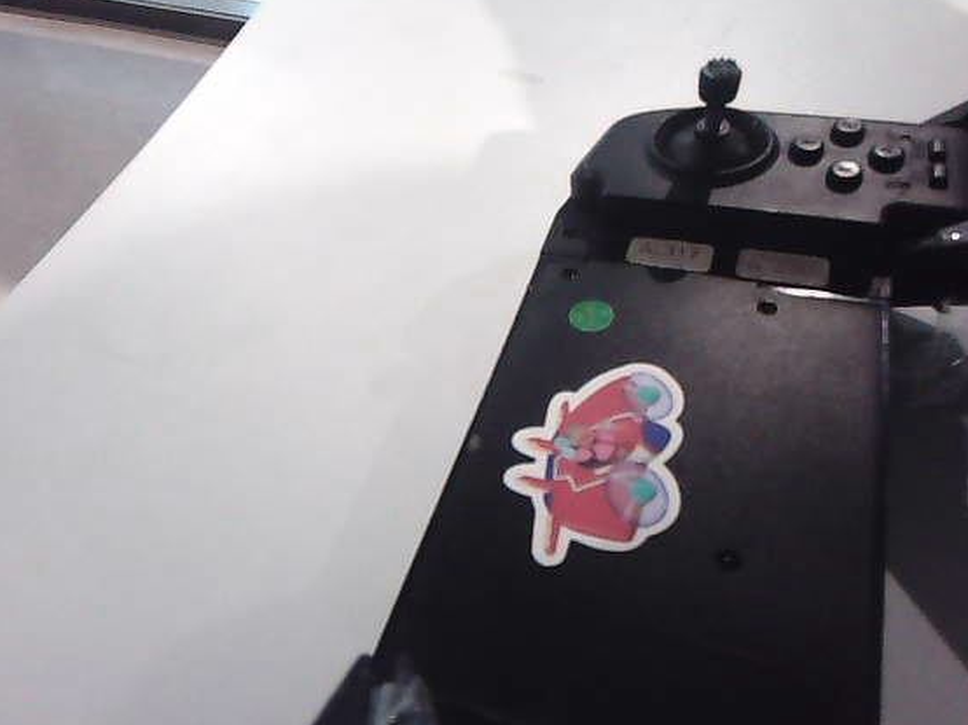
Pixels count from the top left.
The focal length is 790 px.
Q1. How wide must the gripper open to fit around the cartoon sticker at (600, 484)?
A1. 3.4 centimeters

